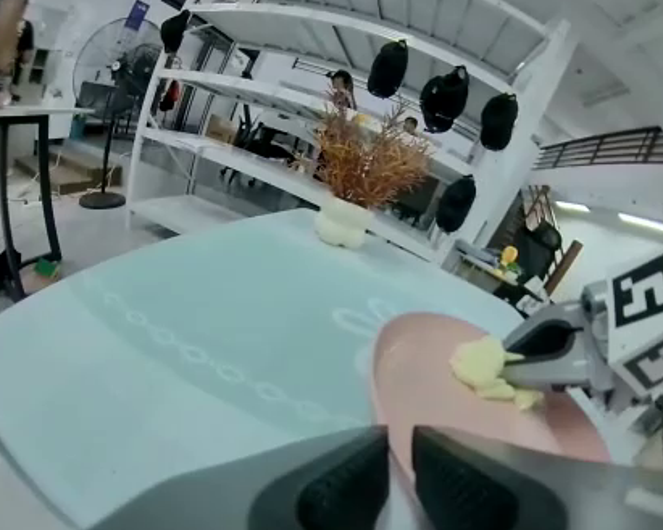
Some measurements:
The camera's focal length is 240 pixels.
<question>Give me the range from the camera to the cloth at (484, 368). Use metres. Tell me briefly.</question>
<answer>Depth: 0.18 m.</answer>
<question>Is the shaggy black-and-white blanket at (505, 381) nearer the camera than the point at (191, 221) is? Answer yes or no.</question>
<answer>The camera can't see the shaggy black-and-white blanket from here.</answer>
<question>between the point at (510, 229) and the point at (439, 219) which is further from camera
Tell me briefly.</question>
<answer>The point at (510, 229).</answer>
